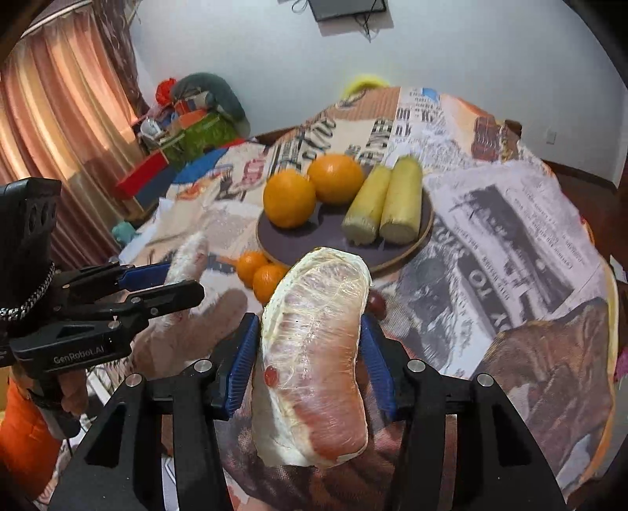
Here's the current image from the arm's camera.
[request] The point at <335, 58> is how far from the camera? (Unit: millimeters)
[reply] 1039 mm
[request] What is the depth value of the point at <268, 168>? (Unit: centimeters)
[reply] 41 cm
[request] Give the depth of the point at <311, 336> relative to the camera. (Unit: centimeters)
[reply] 11 cm
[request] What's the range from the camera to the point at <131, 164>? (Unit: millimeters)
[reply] 1337 mm
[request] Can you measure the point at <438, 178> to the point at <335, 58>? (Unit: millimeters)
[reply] 1317 mm
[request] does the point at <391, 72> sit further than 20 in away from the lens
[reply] yes
